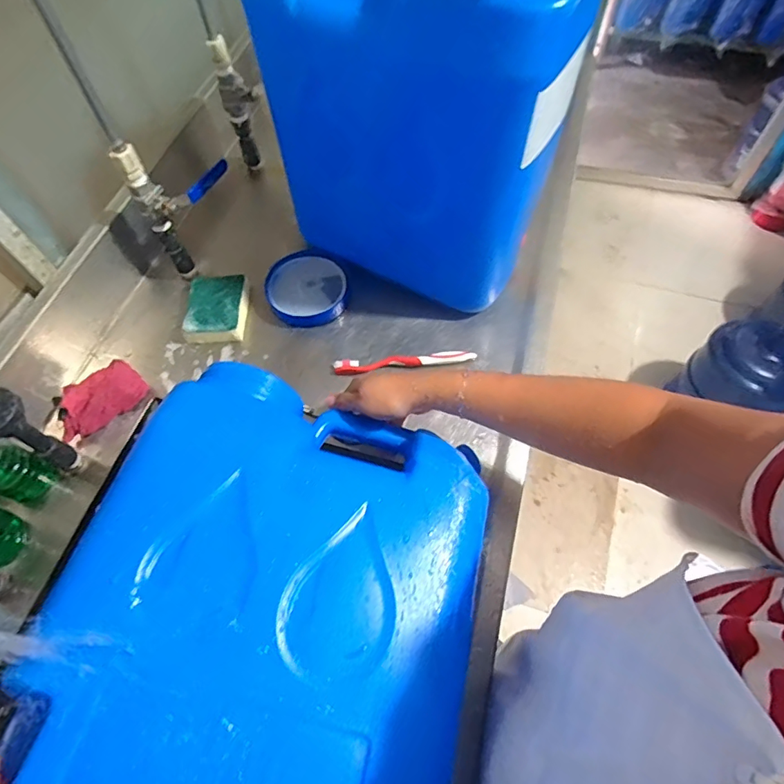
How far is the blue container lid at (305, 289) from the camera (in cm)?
70.9
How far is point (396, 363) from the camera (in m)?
0.65
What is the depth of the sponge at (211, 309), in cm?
69.4
